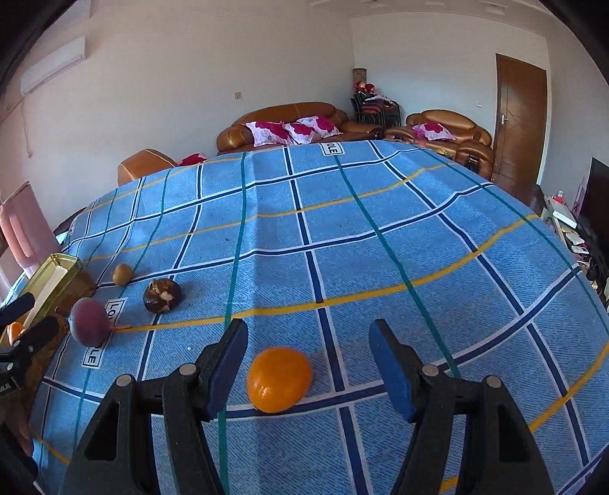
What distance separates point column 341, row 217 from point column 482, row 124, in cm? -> Estimated: 395.9 centimeters.
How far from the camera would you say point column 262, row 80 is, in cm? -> I'd estimate 230.7 centimeters.
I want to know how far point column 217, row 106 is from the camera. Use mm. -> That's 2130 millimeters.
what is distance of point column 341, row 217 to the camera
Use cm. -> I'd say 27.4 centimeters.
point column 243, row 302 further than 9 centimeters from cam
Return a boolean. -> true
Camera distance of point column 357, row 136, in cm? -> That's 265.5 centimeters.
